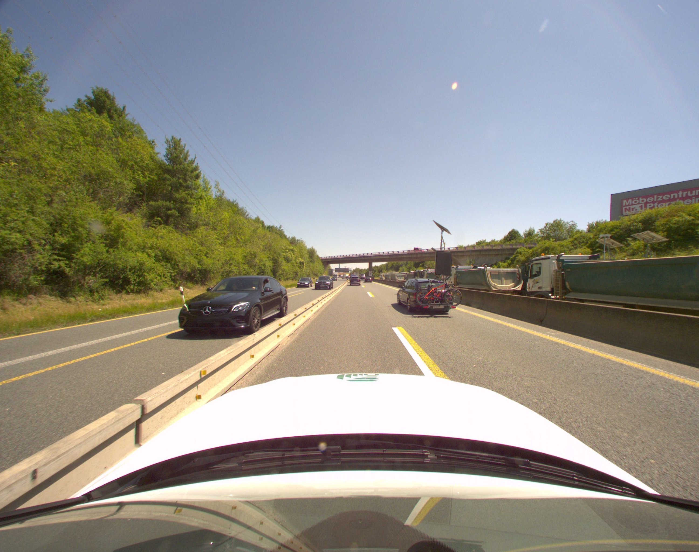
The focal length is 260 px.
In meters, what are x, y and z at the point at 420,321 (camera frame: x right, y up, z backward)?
(2.25, -1.56, -8.88)

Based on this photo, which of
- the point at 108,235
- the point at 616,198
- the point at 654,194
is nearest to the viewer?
the point at 108,235

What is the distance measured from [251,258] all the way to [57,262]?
2142 cm

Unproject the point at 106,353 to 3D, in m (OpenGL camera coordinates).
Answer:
(-5.05, -1.59, -5.33)

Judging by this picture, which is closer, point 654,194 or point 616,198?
point 654,194

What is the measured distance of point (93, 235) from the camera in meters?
11.8

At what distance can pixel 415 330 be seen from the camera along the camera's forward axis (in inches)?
283

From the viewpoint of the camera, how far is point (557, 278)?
1204 cm

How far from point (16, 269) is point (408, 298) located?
15524mm

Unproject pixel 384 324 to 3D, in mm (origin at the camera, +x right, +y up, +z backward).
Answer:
(939, -1552, -8142)

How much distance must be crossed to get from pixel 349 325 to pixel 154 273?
1577 cm

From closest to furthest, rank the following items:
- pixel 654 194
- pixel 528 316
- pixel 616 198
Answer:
pixel 528 316 < pixel 654 194 < pixel 616 198

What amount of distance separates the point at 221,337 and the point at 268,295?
2.01 meters

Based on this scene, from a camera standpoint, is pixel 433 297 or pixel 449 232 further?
pixel 449 232

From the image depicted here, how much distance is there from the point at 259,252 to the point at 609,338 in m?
34.0

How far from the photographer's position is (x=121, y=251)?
43.6ft

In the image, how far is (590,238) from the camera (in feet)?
144

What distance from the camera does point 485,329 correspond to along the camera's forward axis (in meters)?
7.35

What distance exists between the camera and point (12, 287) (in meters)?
10.4

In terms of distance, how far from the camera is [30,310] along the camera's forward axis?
9.09 metres

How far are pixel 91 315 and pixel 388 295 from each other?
16850 millimetres

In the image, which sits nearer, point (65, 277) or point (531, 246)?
point (65, 277)

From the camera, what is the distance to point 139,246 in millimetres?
16010
